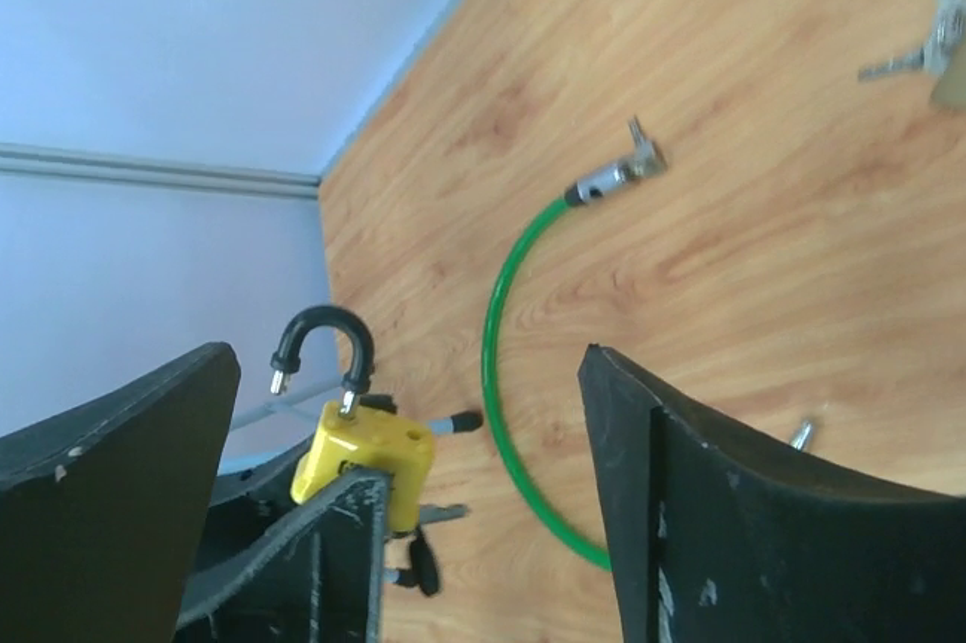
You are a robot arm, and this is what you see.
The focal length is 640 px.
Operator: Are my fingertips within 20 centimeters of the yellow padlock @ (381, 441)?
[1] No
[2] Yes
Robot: 2
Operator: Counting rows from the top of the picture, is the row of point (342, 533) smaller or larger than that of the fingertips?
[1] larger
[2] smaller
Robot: 1
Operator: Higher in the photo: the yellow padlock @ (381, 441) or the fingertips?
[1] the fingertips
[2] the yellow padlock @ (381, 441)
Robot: 1
